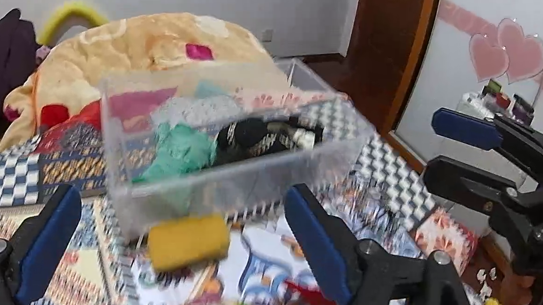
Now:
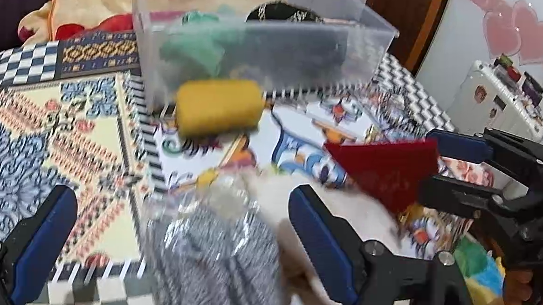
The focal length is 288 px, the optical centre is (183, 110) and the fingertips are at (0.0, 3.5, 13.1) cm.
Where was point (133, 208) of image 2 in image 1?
out of view
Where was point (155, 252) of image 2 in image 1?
out of view
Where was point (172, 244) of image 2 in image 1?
out of view
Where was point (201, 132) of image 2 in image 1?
[172, 268]
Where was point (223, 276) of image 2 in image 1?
out of view
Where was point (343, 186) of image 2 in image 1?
out of view
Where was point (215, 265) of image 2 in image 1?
out of view
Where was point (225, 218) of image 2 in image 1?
out of view
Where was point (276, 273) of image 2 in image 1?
out of view
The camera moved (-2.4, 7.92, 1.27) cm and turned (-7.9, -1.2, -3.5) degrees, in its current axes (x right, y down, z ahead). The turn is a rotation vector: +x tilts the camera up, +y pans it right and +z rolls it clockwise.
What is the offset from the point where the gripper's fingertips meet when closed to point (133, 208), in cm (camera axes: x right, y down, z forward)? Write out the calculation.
Same point in image 1: out of view, so can't triangulate
Depth ≈ 16.9 cm
Right of the camera ≈ -3.1 cm
Down from the camera ≈ 6.1 cm
Offset = (right, down, depth) - fingertips = (-3.1, 6.1, 16.9) - (0.0, 3.5, 13.1) = (-3.1, 2.6, 3.8) cm
Between the fingers? no
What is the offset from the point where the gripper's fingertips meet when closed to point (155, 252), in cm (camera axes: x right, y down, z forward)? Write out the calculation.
Same point in image 1: out of view, so can't triangulate
Depth ≈ 12.8 cm
Right of the camera ≈ -1.4 cm
Down from the camera ≈ 7.0 cm
Offset = (right, down, depth) - fingertips = (-1.4, 7.0, 12.8) - (0.0, 3.5, 13.1) = (-1.4, 3.5, -0.3) cm
Between the fingers? no
